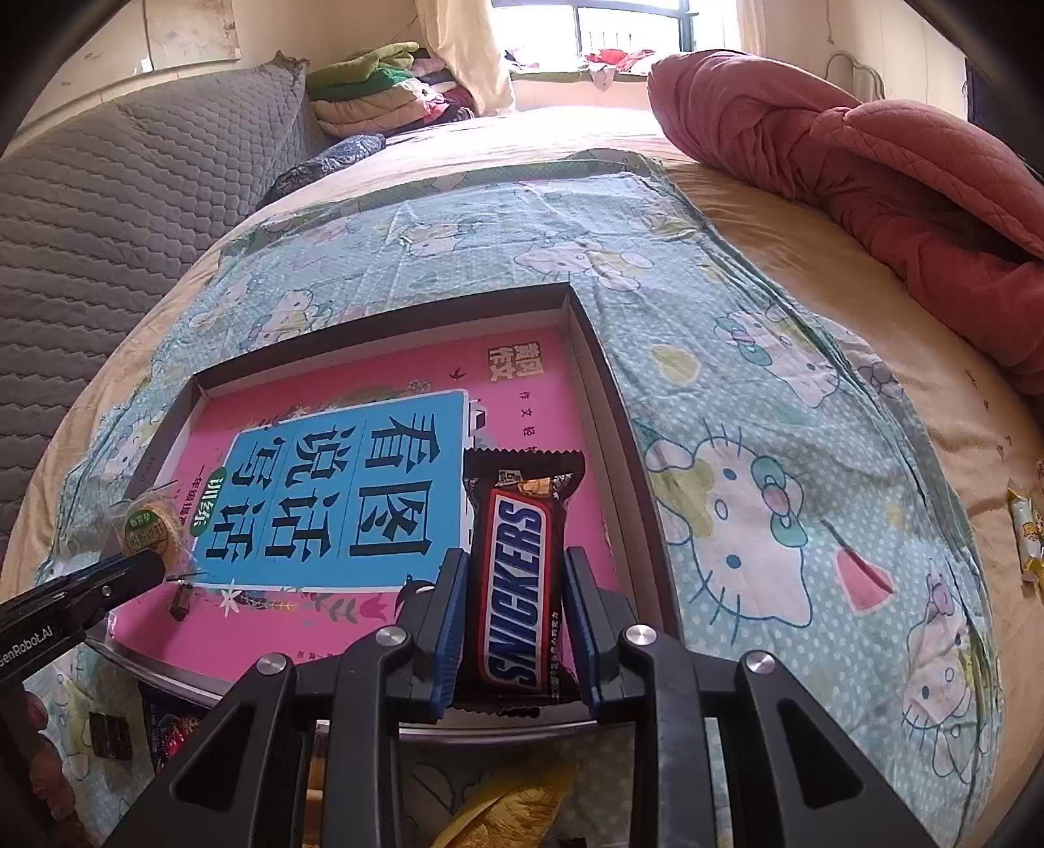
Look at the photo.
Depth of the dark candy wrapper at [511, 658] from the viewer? 3.8 in
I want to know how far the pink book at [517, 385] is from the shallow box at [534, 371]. 0.5 in
